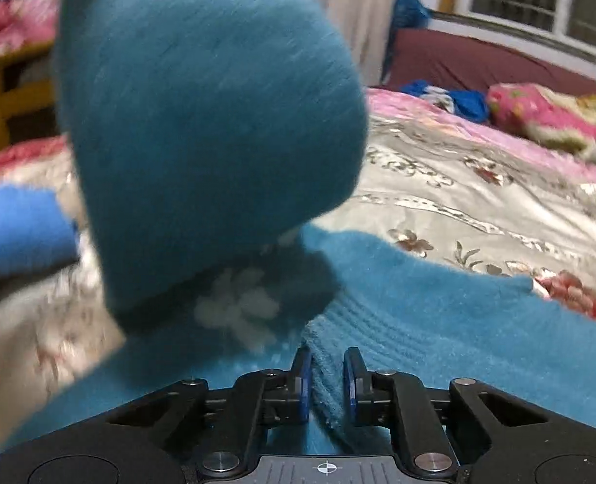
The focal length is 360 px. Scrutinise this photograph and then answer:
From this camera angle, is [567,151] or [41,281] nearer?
[41,281]

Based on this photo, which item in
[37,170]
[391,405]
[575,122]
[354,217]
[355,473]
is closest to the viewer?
[355,473]

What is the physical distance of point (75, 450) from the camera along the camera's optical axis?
49 millimetres

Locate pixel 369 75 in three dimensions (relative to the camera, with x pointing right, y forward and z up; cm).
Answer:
(40.8, 197.5, 100.6)

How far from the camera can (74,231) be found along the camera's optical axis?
0.241m

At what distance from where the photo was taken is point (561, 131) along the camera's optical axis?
1089mm

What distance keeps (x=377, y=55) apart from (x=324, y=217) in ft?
6.485

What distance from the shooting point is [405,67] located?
6.223 ft

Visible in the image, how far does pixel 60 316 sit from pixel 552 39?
2291mm

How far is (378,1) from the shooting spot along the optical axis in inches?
68.87

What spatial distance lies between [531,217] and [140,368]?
436mm

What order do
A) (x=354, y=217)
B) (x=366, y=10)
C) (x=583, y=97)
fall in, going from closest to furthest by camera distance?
1. (x=354, y=217)
2. (x=583, y=97)
3. (x=366, y=10)

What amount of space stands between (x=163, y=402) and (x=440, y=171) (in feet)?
1.531

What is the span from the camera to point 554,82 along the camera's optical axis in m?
1.347

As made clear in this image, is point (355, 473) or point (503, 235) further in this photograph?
point (503, 235)

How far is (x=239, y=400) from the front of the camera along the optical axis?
0.074 meters

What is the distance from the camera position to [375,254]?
242 mm

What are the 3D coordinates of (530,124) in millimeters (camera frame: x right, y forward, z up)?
(929, 1193, 502)

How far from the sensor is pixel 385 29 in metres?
1.828

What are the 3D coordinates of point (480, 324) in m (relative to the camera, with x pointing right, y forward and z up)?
(0.113, 0.200, -0.050)

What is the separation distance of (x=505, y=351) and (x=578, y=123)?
1.444 meters

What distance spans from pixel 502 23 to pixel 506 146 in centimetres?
153.7

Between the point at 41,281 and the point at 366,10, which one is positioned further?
the point at 366,10
